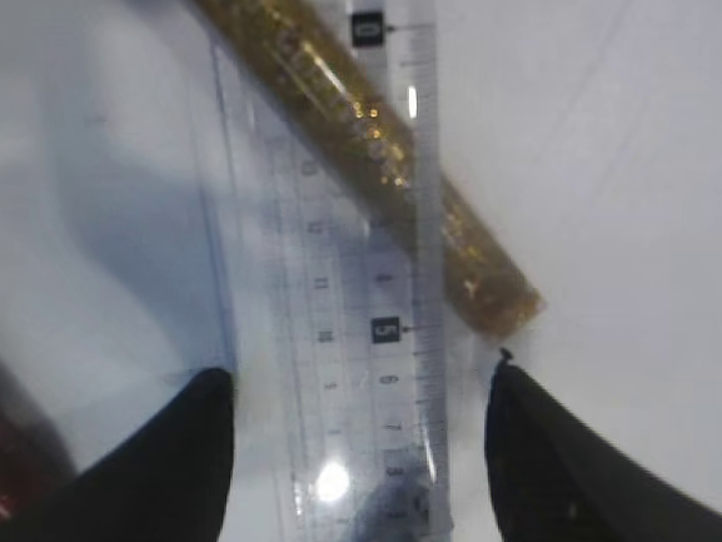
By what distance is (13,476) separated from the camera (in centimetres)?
11.9

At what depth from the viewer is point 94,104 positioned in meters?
0.102

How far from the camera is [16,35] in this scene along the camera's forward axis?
0.320 feet

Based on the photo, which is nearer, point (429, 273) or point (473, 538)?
point (429, 273)

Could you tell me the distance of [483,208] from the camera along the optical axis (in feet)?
0.368

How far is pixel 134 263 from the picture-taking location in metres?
0.113

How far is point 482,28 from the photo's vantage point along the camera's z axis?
0.101 m

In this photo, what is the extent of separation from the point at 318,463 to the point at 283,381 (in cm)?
2.1

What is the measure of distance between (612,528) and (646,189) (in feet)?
0.215

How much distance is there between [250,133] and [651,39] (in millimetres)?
69

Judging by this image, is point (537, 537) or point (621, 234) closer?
point (537, 537)

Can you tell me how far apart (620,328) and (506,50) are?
0.193 ft

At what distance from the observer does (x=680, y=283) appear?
0.396 feet

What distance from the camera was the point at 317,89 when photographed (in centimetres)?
9.1

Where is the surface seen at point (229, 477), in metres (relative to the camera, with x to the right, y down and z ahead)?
(-0.024, 0.038, 0.116)

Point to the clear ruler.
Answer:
(374,343)

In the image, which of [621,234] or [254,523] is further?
[254,523]

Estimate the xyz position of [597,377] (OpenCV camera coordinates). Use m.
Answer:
(0.048, 0.021, 0.127)
